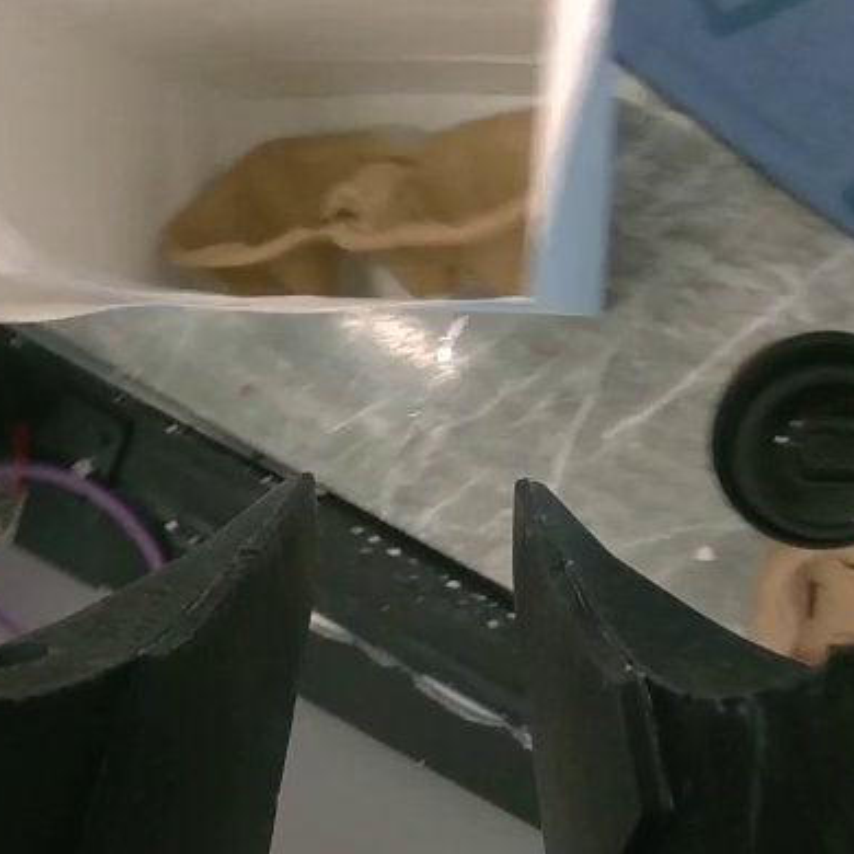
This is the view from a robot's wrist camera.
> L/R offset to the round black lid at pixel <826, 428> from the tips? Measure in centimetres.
15.3 centimetres to the right
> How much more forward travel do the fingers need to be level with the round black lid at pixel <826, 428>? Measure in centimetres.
about 12.3 centimetres
